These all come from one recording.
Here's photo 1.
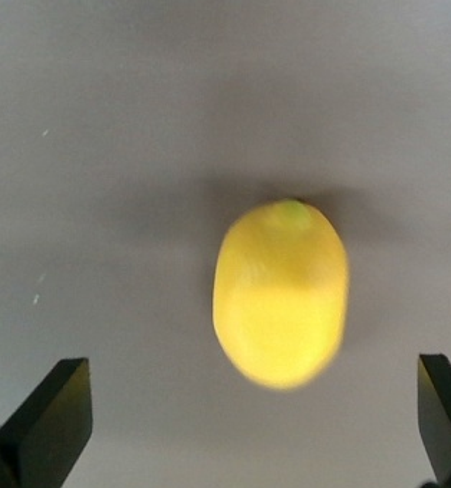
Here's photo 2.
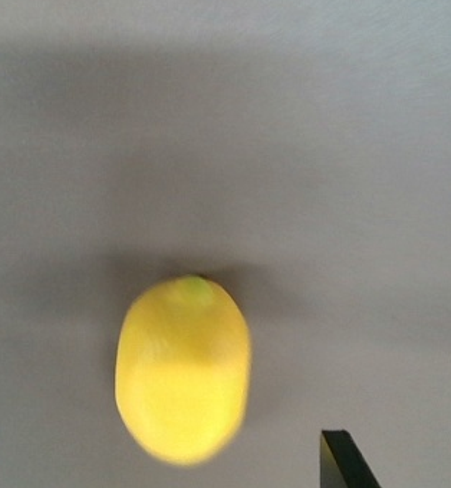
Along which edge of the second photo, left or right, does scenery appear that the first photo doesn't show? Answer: Right
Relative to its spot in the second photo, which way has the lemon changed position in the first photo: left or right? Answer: Right
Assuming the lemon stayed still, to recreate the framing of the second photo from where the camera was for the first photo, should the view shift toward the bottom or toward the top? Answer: Toward the top
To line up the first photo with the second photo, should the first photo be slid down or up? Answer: Down
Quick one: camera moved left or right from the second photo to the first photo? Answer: Left
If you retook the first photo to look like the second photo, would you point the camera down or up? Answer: Up
